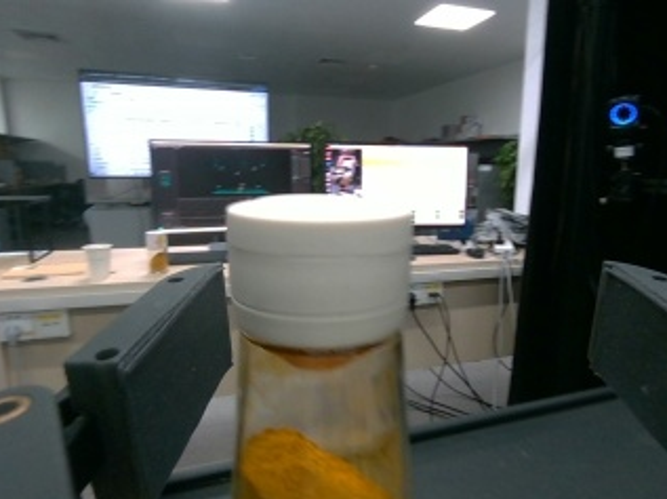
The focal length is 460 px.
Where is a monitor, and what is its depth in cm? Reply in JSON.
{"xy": [139, 108], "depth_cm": 349.1}
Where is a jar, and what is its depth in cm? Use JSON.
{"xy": [316, 245], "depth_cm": 11.1}
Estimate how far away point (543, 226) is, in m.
1.237
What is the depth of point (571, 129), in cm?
117.3
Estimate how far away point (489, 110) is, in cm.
526.3
